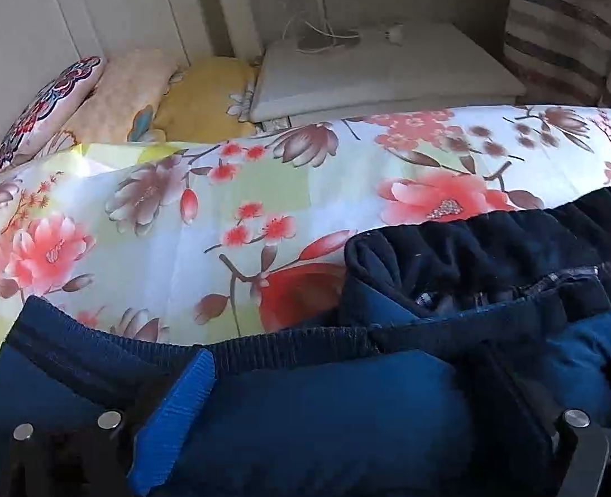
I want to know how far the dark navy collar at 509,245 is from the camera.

Approx. 0.135 metres

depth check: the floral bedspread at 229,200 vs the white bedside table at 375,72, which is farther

The white bedside table

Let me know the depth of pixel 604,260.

Approx. 0.120 metres

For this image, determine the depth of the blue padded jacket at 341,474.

Approx. 0.079 metres

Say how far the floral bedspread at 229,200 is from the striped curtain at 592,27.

Approx. 0.760 metres

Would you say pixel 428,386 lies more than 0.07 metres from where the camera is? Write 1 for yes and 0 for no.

1

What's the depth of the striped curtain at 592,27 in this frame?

Approx. 0.396 metres

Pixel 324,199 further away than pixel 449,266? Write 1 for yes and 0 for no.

1

